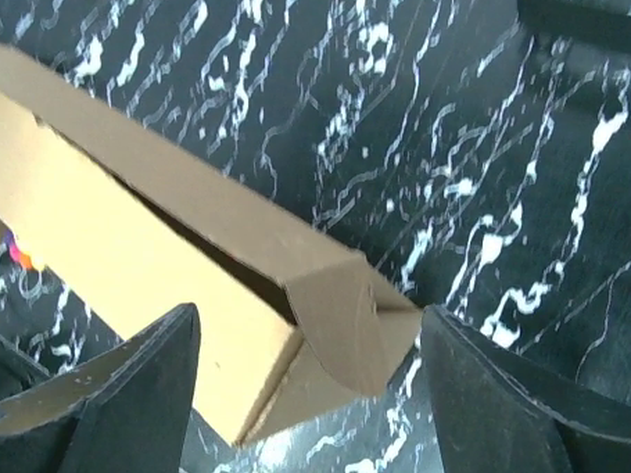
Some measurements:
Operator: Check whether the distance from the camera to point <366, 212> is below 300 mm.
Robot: No
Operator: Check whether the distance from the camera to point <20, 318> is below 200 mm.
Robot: No
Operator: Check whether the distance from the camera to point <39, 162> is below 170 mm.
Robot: No
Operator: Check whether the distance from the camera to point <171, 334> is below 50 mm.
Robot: No
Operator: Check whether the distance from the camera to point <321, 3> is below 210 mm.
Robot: No
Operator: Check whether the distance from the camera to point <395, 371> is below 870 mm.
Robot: Yes
